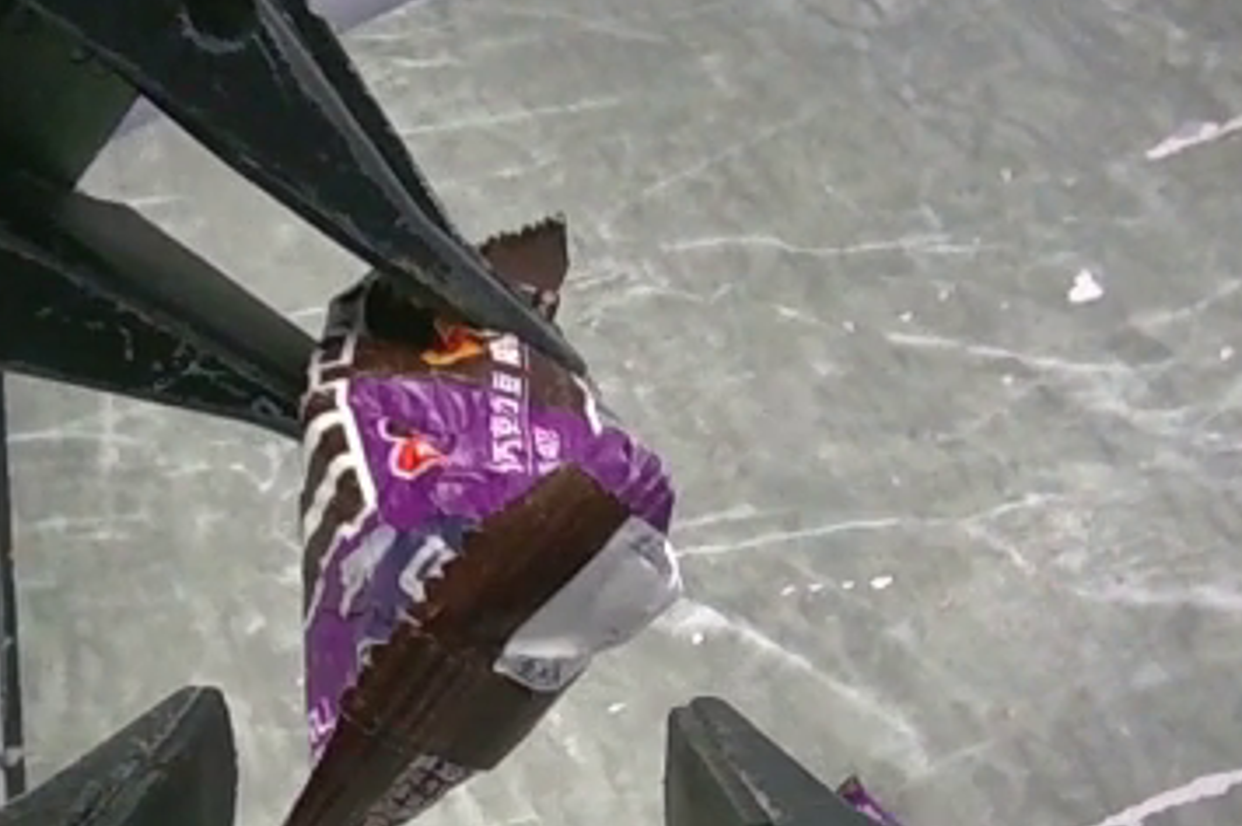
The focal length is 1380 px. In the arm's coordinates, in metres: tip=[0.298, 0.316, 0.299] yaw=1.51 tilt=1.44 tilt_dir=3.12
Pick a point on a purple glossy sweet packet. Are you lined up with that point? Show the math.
Purple glossy sweet packet: pixel (488, 523)
Where the gripper would land if lowered vertically: (473, 705)
Offset right in the image ≈ 0.007 m
Offset up in the image ≈ 0.010 m
Image right, in the arm's axes = (cos(yaw), sin(yaw)) = (cos(1.51), sin(1.51)) = (0.061, 0.998)
Image up, in the arm's axes = (-sin(yaw), cos(yaw)) = (-0.998, 0.061)
Move = offset right × image right + offset up × image up = 0.007 × (0.061, 0.998) + 0.010 × (-0.998, 0.061) = (-0.010, 0.008) m
Target = tip + move = (0.298, 0.316) + (-0.010, 0.008) = (0.288, 0.324) m
Length of the move = √((-0.010)² + 0.008²) = 0.013 m
Lined up (within 0.02 m)? 0.013 < 0.02, so yes
